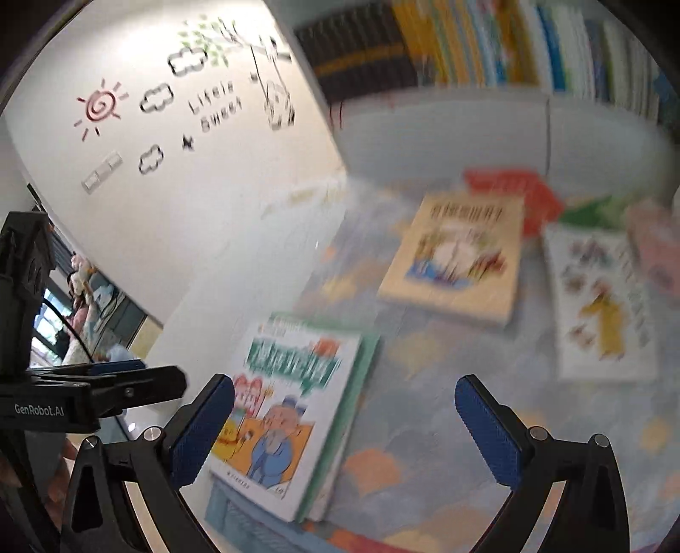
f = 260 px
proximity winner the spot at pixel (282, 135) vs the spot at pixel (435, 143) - The spot at pixel (435, 143)
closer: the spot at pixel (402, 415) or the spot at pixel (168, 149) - The spot at pixel (402, 415)
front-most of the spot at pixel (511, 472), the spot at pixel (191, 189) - The spot at pixel (511, 472)
